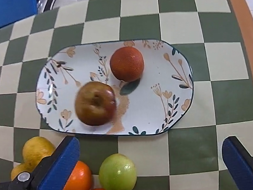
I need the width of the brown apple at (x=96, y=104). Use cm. 6.0cm
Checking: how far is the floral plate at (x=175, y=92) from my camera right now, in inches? 11.2in
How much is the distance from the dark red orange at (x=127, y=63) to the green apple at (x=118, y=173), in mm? 153mm
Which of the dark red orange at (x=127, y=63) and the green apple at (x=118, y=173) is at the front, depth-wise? the green apple
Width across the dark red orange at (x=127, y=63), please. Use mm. 50mm
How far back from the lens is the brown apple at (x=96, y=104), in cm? 24.3cm
